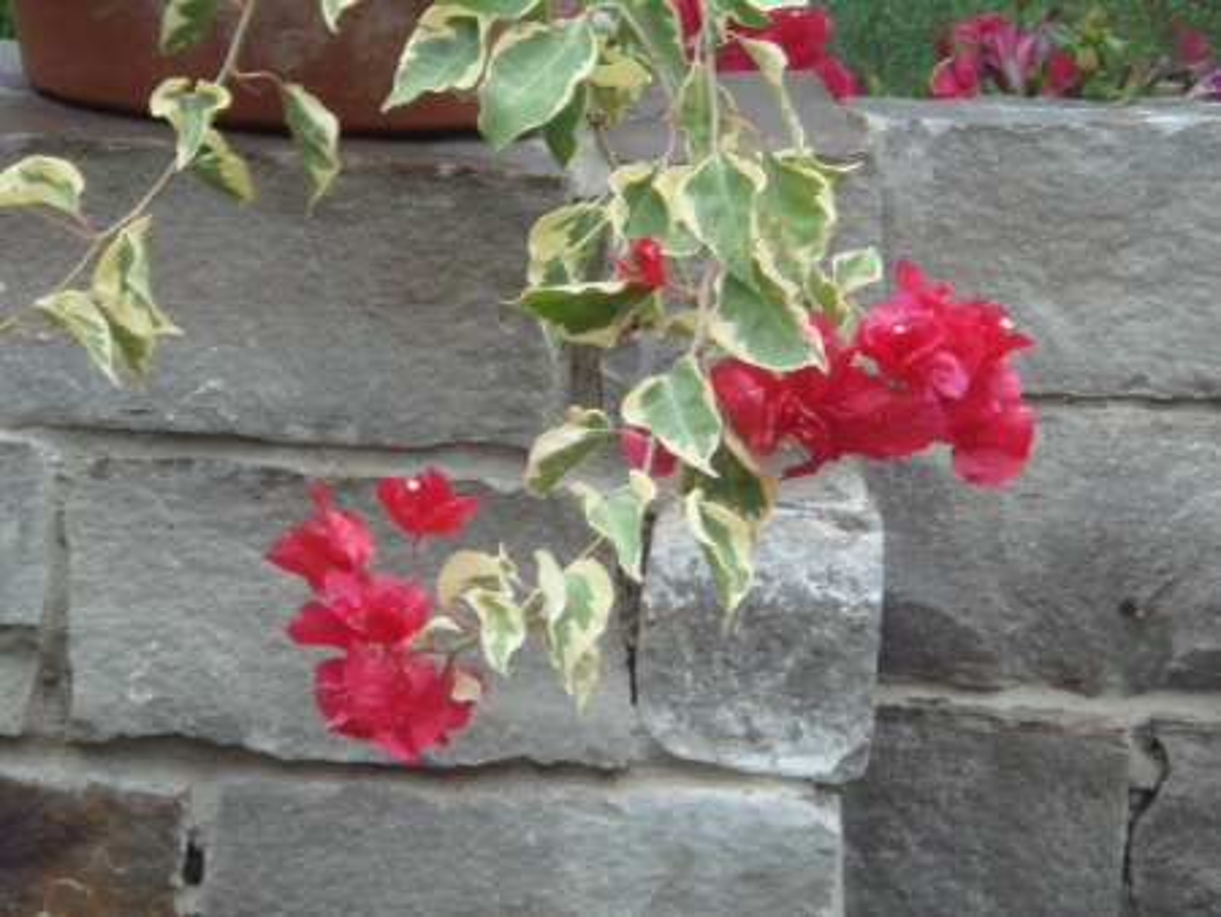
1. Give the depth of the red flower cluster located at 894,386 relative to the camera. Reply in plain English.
Maybe 161 centimeters.
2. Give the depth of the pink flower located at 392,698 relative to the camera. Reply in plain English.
Maybe 154 centimeters.
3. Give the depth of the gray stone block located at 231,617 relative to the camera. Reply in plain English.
Maybe 184 centimeters.
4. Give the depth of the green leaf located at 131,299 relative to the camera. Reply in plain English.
Maybe 162 centimeters.
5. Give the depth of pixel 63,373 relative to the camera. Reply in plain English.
Maybe 182 centimeters.
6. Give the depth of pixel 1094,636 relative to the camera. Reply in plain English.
Maybe 208 centimeters.
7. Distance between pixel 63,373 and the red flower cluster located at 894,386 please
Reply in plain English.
roughly 48 centimeters
